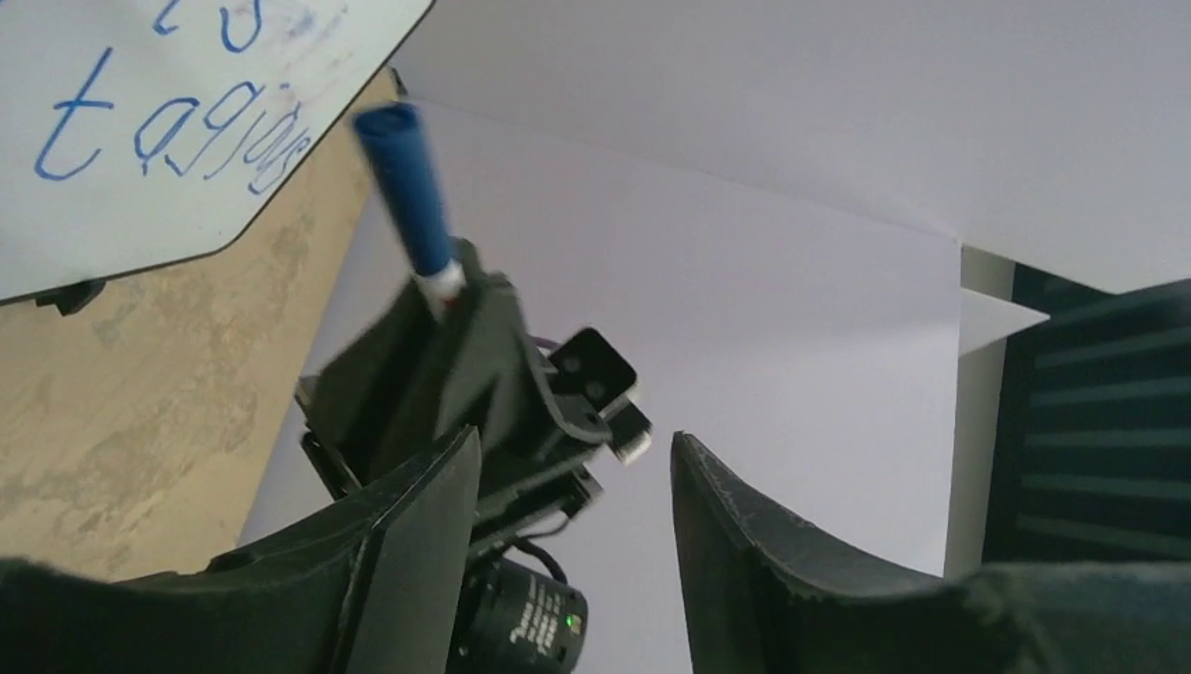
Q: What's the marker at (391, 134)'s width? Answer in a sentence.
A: The marker at (391, 134) is approximately 1.0 centimeters in width.
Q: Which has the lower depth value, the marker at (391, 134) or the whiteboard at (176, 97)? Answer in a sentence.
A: In this photo, of the marker at (391, 134) and the whiteboard at (176, 97), the one closer to the camera is the marker.
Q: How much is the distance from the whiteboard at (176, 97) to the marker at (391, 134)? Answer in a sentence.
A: The distance from the whiteboard at (176, 97) to the marker at (391, 134) is 30.8 centimeters.
